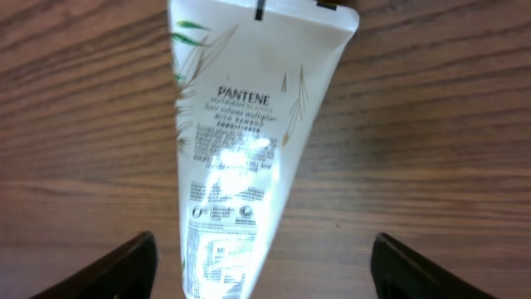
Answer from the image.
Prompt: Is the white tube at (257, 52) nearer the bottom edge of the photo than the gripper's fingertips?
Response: no

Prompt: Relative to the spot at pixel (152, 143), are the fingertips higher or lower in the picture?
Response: lower

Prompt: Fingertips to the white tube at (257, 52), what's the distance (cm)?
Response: 7.7 cm

